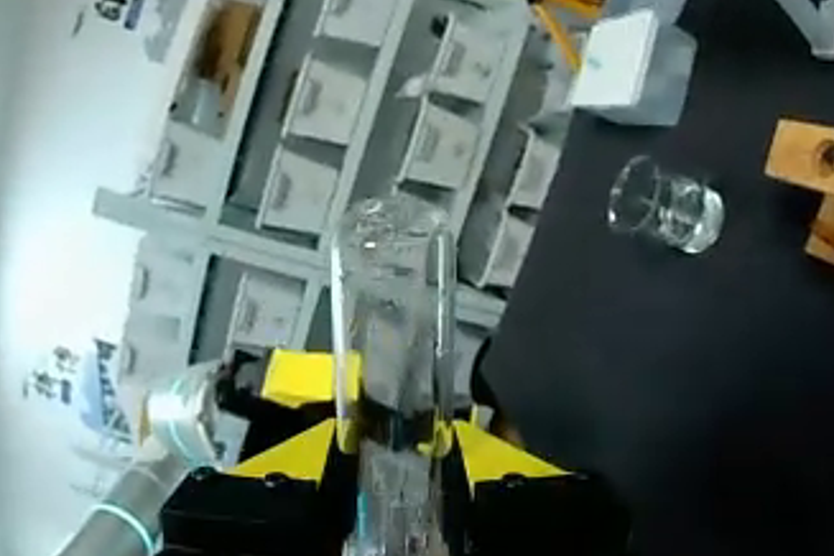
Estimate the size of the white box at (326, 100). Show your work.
Physical size: about 27.0 cm
Endpoints: (315, 140), (338, 64)
Apparent size = sqrt((338 - 315)^2 + (140 - 64)^2) = 79 px
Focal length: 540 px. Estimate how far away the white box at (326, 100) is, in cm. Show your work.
Distance = focal length * physical size / apparent size = 540 * 27.0 / 79 = 184.6 cm
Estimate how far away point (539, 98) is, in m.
2.07
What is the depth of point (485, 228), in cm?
215.0
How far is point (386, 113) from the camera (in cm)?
206.6
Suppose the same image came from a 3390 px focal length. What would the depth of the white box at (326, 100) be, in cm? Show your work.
Distance = focal length * physical size / apparent size = 3390 * 27.0 / 79 = 1158.6 cm
